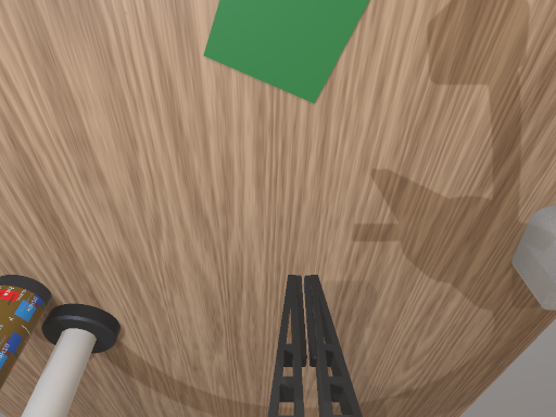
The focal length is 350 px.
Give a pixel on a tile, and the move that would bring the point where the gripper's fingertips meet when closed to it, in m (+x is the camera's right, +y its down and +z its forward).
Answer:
(283, 40), offset (-0.005, -0.142, 0.108)

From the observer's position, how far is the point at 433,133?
0.291 meters

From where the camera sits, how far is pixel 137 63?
249 millimetres

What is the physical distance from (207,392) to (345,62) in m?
0.582

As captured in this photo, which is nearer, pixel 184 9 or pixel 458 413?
pixel 184 9

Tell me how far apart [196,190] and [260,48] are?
14.0 cm

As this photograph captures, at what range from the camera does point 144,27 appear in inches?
9.24

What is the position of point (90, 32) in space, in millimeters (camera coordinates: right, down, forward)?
(-127, -119, 236)

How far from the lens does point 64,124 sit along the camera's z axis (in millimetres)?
278

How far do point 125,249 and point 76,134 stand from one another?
136 millimetres

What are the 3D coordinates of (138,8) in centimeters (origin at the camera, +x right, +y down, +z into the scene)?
(-9.1, -13.1, 22.7)

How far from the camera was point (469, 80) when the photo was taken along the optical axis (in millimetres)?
263

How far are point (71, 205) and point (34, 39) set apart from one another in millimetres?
150

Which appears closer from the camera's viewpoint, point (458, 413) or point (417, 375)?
point (417, 375)

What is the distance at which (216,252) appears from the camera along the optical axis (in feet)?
1.242

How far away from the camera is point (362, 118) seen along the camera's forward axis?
28.1 centimetres

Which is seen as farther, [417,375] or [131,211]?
[417,375]

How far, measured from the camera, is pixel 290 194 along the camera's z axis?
33.0 cm
